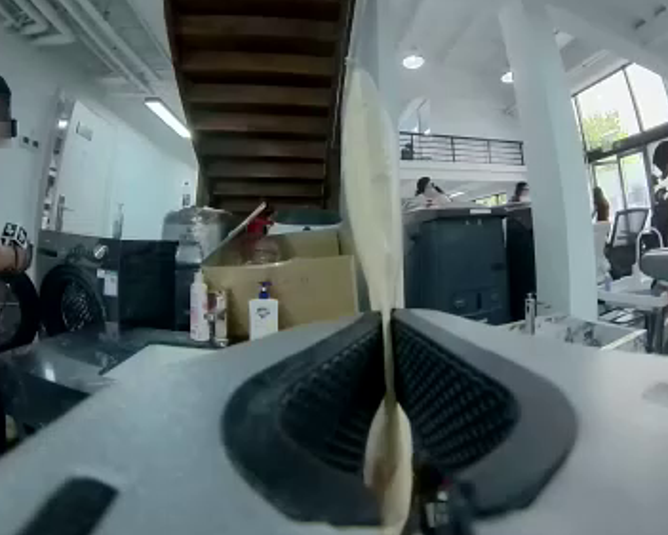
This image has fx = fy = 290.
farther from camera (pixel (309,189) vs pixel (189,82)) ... Pixel (309,189).
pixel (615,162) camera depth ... 401 centimeters.
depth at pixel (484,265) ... 139 centimeters.
